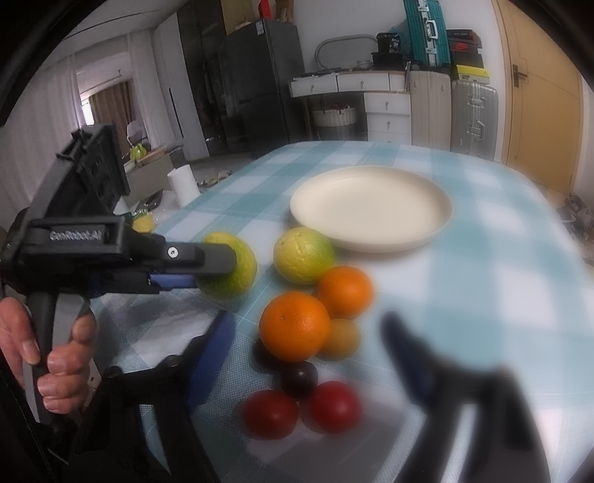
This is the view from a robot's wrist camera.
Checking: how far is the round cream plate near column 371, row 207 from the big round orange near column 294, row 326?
207 mm
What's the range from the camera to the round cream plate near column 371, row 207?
278 mm
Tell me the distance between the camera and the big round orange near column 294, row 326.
119 mm
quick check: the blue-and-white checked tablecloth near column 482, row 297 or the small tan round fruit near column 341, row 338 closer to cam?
the small tan round fruit
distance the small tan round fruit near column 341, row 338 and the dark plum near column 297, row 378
36 mm
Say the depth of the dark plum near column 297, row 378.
118 mm
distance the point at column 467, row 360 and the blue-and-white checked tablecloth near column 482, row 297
65 mm
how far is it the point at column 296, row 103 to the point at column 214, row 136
1201 mm
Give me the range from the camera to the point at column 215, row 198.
394 mm
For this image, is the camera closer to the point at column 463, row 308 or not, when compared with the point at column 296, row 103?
yes
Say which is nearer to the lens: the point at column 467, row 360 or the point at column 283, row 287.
the point at column 467, row 360
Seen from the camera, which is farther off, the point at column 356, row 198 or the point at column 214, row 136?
the point at column 214, row 136
